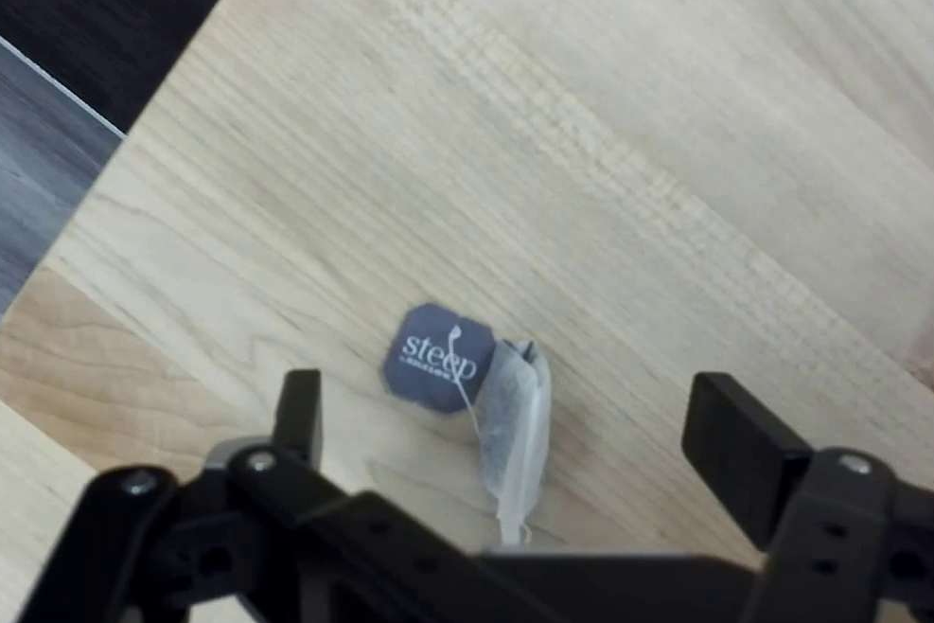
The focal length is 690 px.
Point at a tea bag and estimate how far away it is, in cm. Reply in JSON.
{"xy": [518, 391], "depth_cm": 17.9}
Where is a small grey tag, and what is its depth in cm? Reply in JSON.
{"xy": [442, 346], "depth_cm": 19.4}
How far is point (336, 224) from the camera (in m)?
0.191
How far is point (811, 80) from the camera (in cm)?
17.9
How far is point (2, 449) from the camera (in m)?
0.208
